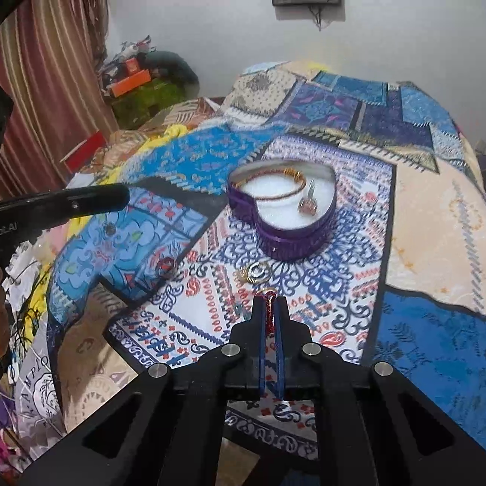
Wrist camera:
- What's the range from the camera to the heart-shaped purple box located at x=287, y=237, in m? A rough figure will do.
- Around 0.16 meters.
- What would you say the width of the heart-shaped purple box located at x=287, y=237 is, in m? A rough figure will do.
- Approximately 0.09 meters.
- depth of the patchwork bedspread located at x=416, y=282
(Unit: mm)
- 156 millimeters, roughly.
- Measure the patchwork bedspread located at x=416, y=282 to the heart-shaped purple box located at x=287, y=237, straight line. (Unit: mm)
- ~113 millimeters
